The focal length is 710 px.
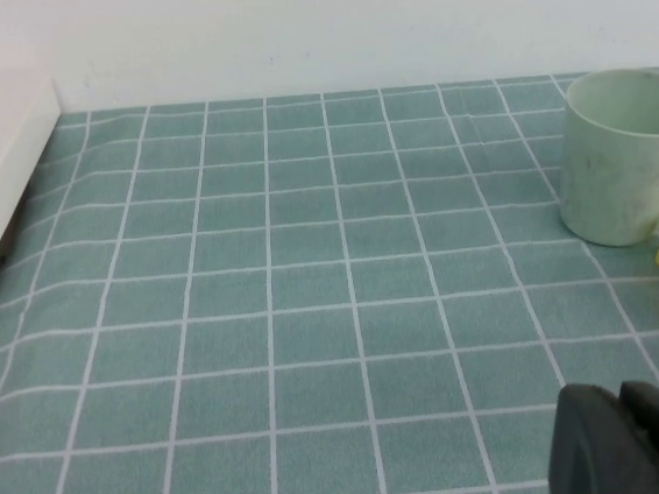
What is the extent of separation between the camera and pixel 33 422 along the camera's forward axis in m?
0.360

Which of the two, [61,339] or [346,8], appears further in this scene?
[346,8]

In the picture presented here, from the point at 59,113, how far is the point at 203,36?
143 mm

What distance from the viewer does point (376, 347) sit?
1.268 feet

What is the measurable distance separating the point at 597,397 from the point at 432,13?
0.539 m

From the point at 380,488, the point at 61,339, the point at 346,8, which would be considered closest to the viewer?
the point at 380,488

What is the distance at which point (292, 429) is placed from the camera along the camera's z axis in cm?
34.8

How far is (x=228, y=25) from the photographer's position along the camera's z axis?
591 mm

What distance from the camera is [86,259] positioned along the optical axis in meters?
0.462

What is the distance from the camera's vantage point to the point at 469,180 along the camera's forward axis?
50.9 centimetres

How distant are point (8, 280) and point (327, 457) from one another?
250 millimetres

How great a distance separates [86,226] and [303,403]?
0.222 meters

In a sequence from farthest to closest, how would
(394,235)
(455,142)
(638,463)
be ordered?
(455,142) > (394,235) > (638,463)

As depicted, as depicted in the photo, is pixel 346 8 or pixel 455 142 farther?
pixel 346 8

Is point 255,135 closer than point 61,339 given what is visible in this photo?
No

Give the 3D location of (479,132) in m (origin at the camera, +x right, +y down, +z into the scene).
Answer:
(0.118, -0.091, 0.561)

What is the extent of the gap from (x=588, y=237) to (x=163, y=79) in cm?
37.6

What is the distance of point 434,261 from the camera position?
441 millimetres

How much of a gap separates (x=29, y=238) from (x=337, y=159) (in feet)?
0.738

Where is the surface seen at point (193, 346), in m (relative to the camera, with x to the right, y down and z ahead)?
(-0.075, 0.056, 0.395)

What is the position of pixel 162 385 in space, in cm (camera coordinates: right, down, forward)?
(-8.8, 7.3, 37.5)

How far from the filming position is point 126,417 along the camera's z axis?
0.359 meters

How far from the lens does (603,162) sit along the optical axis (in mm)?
406
